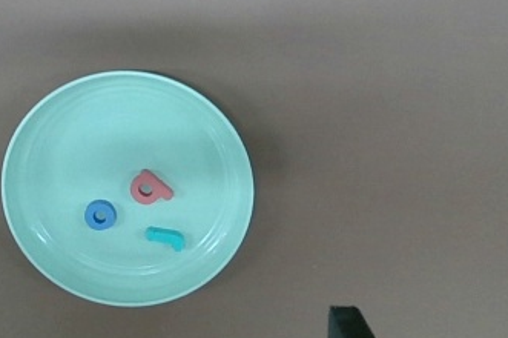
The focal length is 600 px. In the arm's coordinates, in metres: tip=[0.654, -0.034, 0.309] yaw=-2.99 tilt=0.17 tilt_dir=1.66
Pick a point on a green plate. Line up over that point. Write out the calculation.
Green plate: pixel (59, 134)
Spot straight below the gripper: (182, 68)
Offset right in the image ~ -0.100 m
Offset up in the image ~ -0.051 m
Image right, in the arm's axes = (cos(yaw), sin(yaw)) = (cos(-2.99), sin(-2.99)) = (-0.989, -0.151)
Image up, in the arm's axes = (-sin(yaw), cos(yaw)) = (0.151, -0.989)
Move = offset right * image right + offset up * image up = -0.100 * (-0.989, -0.151) + (-0.051) * (0.151, -0.989) = (0.091, 0.066) m
Goal = tip + move = (0.654, -0.034) + (0.091, 0.066) = (0.745, 0.032) m
Distance to move = sqrt(0.091**2 + 0.066**2) = 0.112 m
Lined up to begin with (within 0.02 m)? 0.112 >= 0.02, so no
